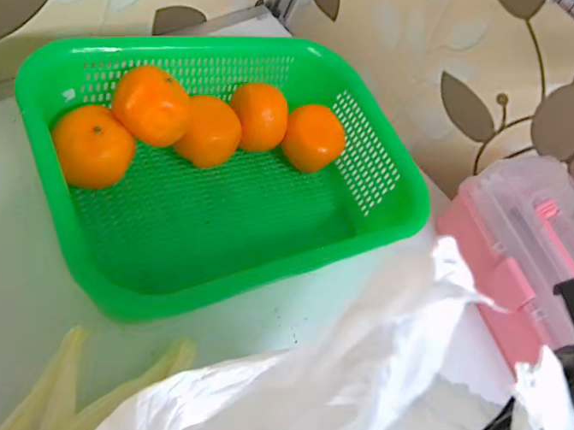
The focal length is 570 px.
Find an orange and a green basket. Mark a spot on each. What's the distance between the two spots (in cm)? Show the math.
Orange: pixel (96, 146), depth: about 52.0 cm
Green basket: pixel (186, 235), depth: about 56.9 cm
Gap in the image plane: about 10.8 cm
Depth gap = 56.9 - 52.0 = 4.9 cm
Total distance = sqrt(gap in the image plane^2 + depth gap^2) = sqrt(10.8^2 + 4.9^2) = 11.9 cm
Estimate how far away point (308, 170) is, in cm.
67.3
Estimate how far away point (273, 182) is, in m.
0.66
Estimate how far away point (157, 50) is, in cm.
57.2
